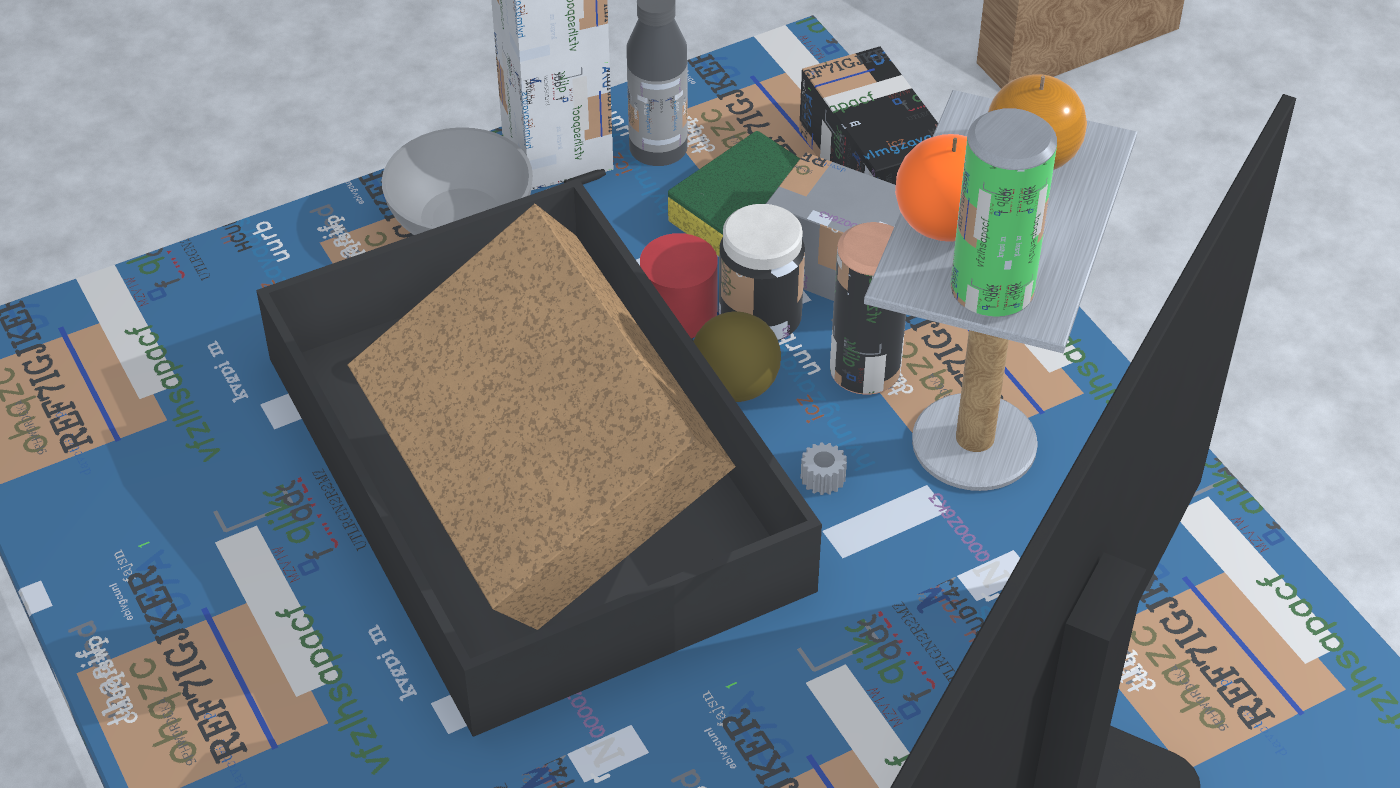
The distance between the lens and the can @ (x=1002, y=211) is 1.41 m.
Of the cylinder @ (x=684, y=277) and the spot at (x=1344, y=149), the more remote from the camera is the spot at (x=1344, y=149).
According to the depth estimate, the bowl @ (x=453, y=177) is 1.90 m from the camera.
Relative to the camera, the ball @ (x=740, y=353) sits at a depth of 1.70 m.
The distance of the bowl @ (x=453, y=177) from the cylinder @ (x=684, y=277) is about 0.25 m.
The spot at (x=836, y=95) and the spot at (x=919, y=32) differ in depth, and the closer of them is the spot at (x=836, y=95).
